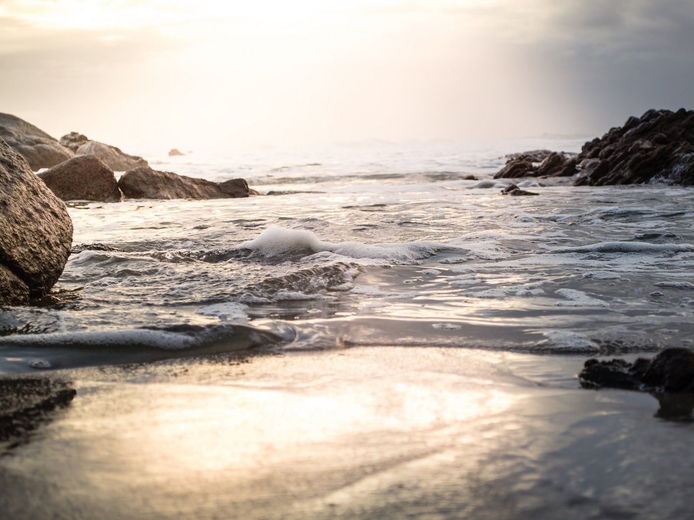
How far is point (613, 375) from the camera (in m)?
2.061
